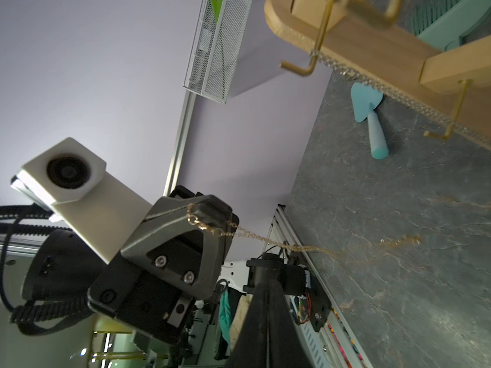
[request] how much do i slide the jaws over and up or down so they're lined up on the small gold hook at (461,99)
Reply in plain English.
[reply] That's 10.9 cm right and 7.2 cm up.
